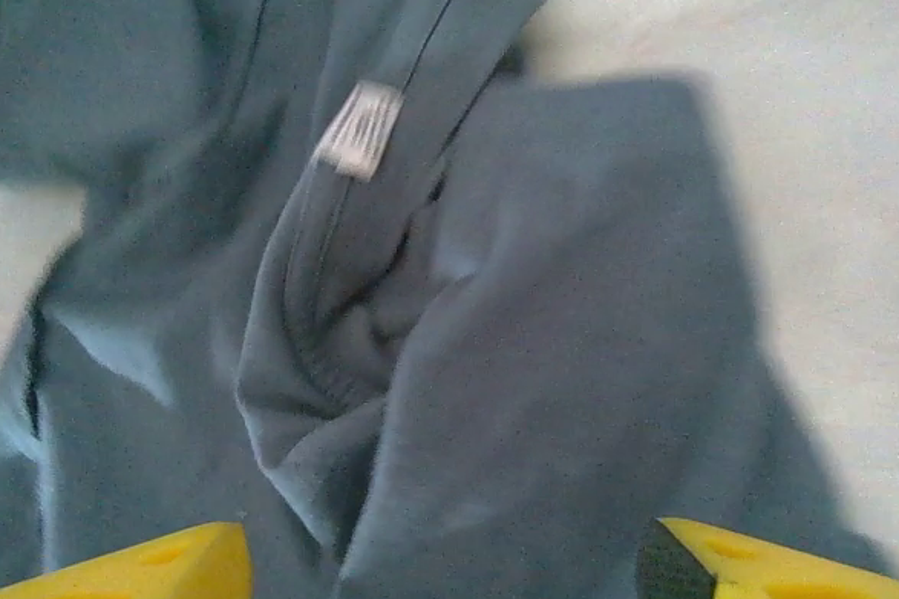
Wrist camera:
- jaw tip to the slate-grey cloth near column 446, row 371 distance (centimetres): 6.3
